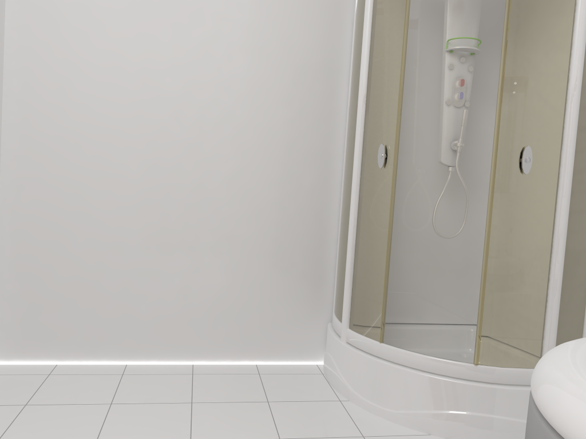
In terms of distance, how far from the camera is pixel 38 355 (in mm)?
2523

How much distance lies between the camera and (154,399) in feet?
7.24

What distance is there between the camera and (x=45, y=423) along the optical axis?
1.93 m

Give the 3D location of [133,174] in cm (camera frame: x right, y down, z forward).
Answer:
(-80, -23, 254)

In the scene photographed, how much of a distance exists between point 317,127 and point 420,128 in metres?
0.57

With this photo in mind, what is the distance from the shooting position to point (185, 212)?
2604 millimetres

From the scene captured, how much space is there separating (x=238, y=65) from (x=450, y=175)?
1.23m

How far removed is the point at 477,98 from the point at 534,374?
2.13 meters

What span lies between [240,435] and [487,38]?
2402mm

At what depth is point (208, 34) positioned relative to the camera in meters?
2.56

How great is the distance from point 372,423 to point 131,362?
127 centimetres

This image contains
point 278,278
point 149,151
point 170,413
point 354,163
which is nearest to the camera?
point 170,413

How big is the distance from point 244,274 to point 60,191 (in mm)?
999

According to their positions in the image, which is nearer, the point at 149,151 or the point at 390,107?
the point at 390,107

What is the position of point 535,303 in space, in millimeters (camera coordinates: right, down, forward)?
(952, 331, 1989)

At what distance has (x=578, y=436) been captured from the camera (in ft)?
2.55

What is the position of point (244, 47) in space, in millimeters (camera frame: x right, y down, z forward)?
(-251, -883, 2599)

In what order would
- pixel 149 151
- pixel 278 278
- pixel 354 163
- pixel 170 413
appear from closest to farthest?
1. pixel 170 413
2. pixel 354 163
3. pixel 149 151
4. pixel 278 278

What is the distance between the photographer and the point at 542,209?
197cm

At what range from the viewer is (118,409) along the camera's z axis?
209cm

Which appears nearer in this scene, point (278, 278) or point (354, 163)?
point (354, 163)

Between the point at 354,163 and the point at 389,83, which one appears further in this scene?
the point at 354,163

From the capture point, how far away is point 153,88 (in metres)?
2.53
